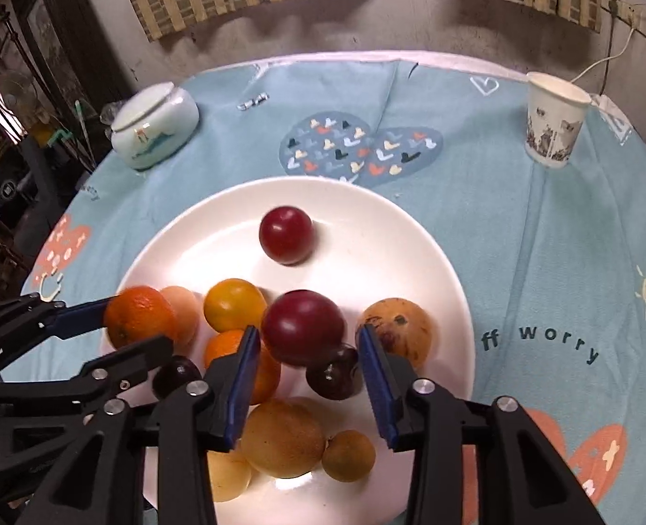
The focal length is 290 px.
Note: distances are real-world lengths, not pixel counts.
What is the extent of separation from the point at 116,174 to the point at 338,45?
0.792 m

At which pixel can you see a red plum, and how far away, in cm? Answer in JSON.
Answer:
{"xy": [303, 328], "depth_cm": 13.1}

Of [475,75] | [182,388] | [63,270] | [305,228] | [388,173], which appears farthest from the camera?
[475,75]

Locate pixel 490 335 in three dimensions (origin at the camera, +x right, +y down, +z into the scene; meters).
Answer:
(0.107, 0.047, 0.158)

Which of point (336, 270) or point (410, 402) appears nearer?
point (410, 402)

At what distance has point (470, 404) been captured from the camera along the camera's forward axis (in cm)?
7.5

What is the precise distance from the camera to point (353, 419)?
14.6cm

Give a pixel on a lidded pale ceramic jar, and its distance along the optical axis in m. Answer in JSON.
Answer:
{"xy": [153, 126], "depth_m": 0.287}

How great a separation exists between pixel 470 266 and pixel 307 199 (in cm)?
12.8

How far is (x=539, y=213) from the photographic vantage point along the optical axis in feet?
0.620

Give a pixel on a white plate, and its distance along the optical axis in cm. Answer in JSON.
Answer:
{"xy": [385, 243], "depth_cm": 18.3}

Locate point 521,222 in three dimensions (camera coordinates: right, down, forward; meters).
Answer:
(0.159, -0.031, 0.189)

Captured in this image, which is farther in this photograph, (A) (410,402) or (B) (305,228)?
(B) (305,228)

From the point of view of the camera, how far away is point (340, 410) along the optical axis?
15.0 centimetres

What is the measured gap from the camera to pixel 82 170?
1711 mm

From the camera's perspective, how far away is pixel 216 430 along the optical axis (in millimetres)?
63

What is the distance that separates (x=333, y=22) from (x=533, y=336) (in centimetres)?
96.3

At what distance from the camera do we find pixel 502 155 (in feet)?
0.744

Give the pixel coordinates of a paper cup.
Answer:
(552,120)

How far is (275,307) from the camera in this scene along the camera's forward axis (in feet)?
0.451

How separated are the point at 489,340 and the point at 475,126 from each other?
0.722ft

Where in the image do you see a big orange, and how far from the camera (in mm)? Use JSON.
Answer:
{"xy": [140, 323], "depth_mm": 128}
